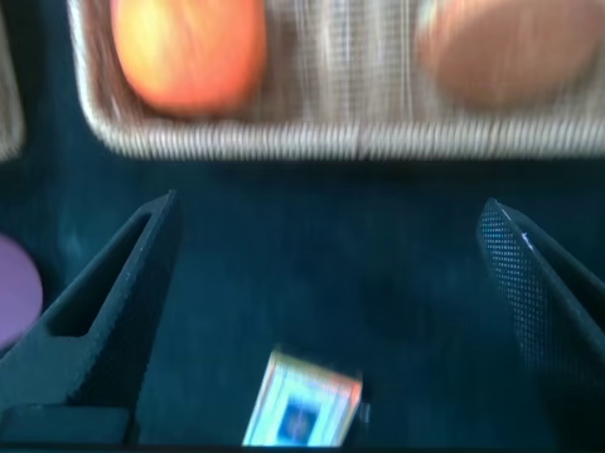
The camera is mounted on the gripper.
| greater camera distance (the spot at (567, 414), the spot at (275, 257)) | The spot at (275, 257). |
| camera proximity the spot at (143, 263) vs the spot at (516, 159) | The spot at (143, 263). |
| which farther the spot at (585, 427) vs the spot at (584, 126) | The spot at (584, 126). |
